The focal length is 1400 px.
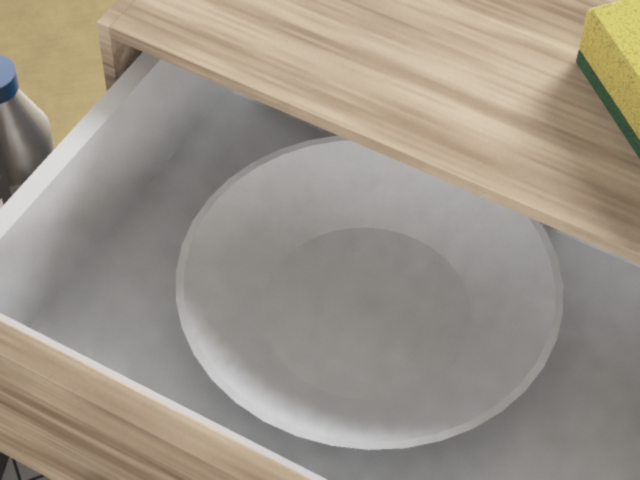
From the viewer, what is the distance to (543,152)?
483 mm

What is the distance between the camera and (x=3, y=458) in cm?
85.6

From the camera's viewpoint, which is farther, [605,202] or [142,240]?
[142,240]

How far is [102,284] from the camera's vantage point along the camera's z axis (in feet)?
1.775

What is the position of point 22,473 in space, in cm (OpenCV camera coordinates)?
(-18.4, 14.4, 86.3)

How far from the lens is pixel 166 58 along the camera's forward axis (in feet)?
1.679

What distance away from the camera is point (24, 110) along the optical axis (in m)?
0.846

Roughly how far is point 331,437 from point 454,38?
0.154m

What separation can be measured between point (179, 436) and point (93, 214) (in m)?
0.144

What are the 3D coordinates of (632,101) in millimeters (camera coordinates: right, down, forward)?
(106, -47, 474)

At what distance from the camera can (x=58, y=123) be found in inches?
83.67

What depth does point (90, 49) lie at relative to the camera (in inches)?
87.52

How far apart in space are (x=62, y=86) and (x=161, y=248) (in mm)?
1672

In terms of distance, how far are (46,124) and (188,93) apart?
12.56 inches

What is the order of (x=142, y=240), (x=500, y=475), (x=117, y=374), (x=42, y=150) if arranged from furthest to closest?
(x=42, y=150) → (x=142, y=240) → (x=500, y=475) → (x=117, y=374)

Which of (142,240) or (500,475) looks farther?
(142,240)

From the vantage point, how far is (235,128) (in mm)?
592

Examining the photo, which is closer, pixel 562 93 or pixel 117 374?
pixel 117 374

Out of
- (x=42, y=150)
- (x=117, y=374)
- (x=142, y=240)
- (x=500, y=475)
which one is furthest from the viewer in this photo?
(x=42, y=150)

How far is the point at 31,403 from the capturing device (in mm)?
449

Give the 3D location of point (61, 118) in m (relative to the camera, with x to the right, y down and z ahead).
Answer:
(-0.394, -0.185, 2.132)

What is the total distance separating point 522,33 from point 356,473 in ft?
0.566

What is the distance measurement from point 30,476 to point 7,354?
44.7cm
